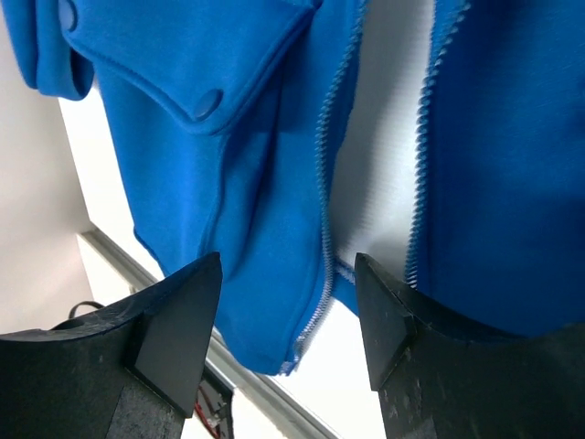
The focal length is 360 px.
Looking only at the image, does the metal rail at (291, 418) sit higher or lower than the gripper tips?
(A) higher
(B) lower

B

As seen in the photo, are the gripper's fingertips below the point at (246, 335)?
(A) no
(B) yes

A

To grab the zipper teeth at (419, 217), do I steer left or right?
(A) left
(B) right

B

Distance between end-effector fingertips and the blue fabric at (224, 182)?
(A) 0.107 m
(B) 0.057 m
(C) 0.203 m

B

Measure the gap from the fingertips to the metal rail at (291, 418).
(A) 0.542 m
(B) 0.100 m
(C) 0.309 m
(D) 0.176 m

D

